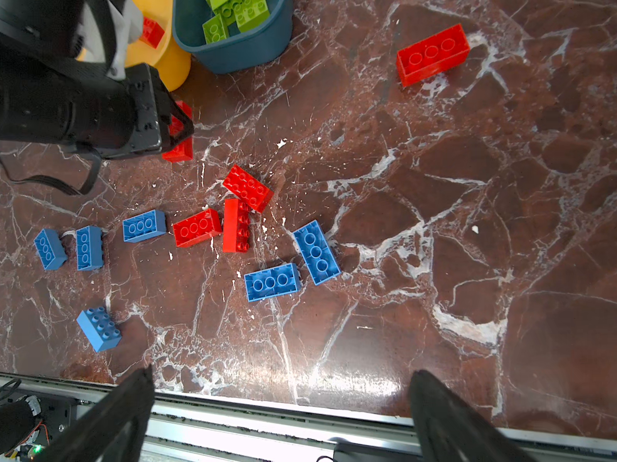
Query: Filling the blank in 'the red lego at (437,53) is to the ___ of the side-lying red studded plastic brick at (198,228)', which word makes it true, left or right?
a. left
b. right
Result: b
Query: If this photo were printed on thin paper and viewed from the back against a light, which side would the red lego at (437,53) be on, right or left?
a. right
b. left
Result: b
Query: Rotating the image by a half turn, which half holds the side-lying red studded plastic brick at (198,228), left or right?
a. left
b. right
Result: b
